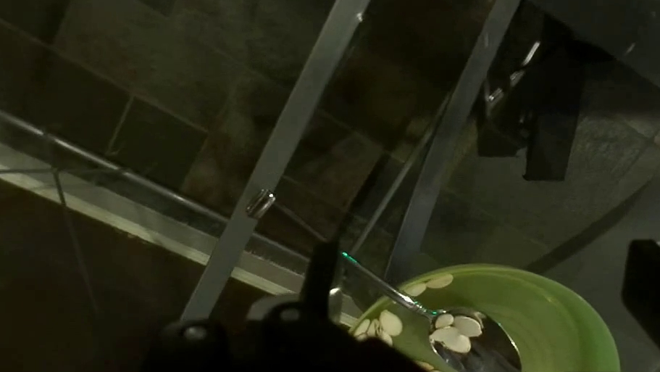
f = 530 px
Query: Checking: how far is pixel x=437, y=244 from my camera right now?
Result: 113.6 centimeters
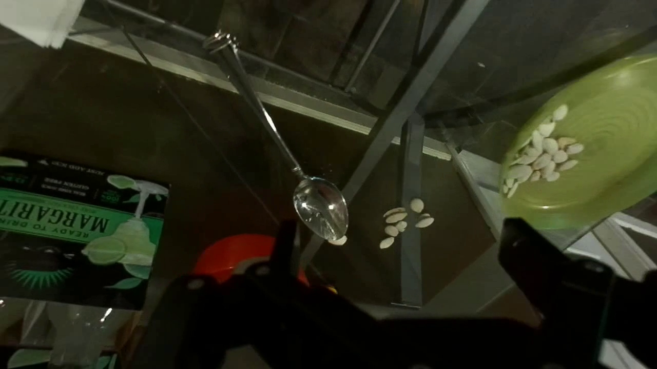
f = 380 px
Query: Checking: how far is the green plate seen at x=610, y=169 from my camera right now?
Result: 35.8 centimeters
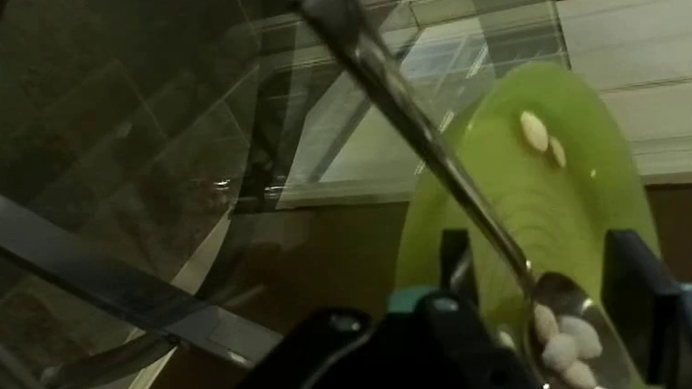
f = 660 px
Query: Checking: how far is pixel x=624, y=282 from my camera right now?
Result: 13.8 centimeters
